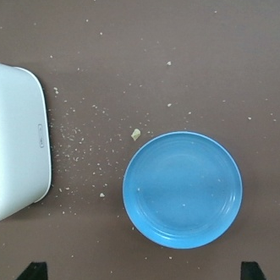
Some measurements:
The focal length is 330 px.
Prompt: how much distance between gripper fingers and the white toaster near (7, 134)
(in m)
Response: about 0.332m

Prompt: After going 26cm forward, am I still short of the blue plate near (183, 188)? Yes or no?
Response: yes

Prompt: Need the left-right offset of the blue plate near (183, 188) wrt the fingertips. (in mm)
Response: 40mm to the right

